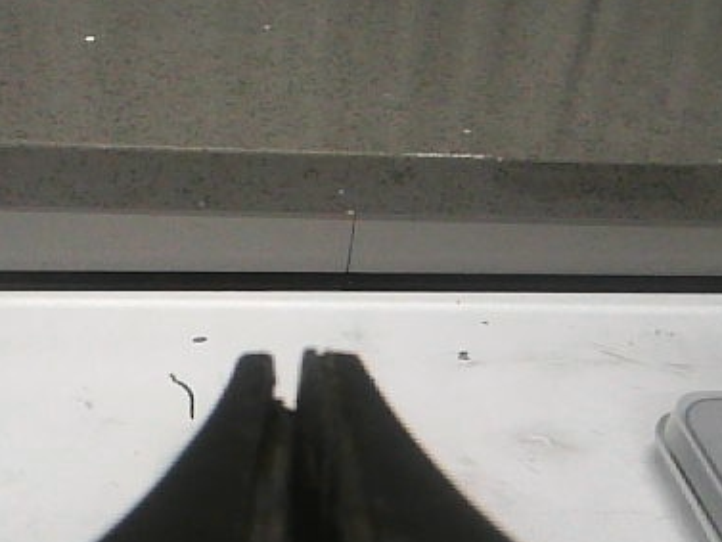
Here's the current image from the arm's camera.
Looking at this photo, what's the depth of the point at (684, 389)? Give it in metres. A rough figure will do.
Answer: 0.53 metres
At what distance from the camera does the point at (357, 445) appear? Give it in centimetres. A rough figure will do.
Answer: 10 centimetres
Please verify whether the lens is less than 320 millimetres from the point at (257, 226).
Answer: No
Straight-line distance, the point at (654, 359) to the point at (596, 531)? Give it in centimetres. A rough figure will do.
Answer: 14 centimetres
